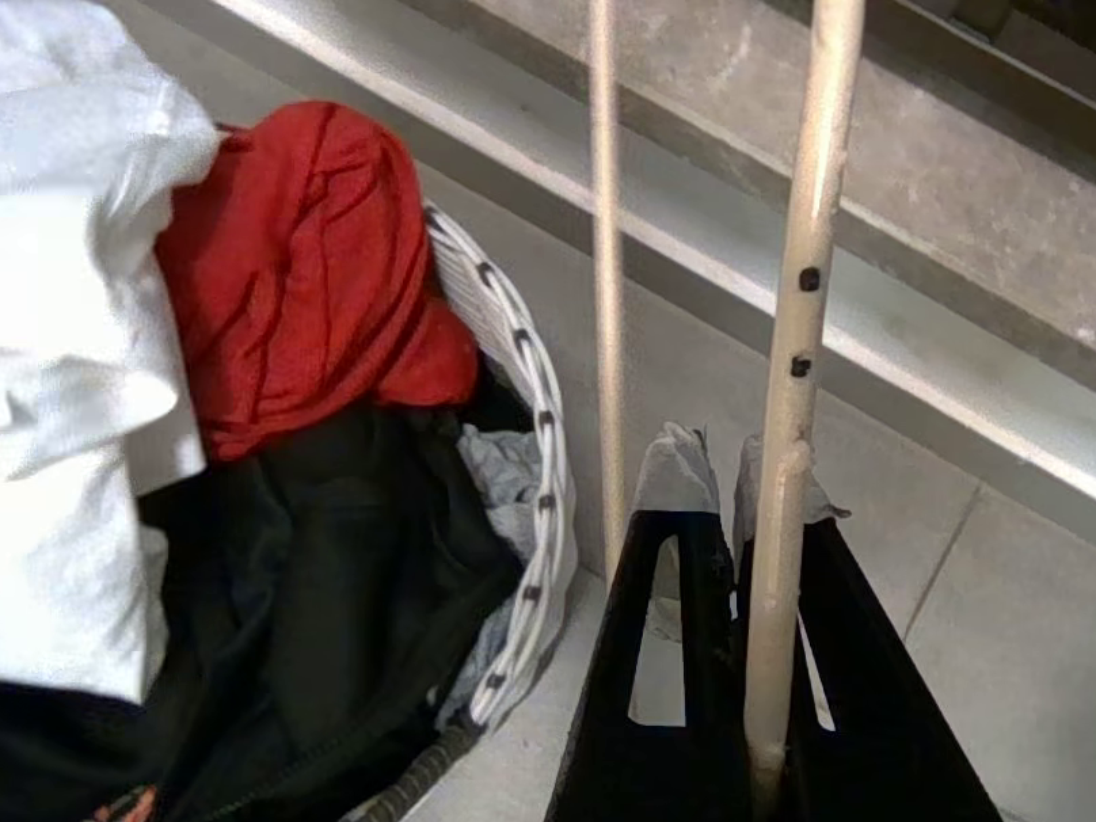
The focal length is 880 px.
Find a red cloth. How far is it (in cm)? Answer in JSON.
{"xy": [316, 323], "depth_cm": 36.7}
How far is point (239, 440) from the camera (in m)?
0.377
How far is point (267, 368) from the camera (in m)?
0.367
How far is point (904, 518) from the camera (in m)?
0.719
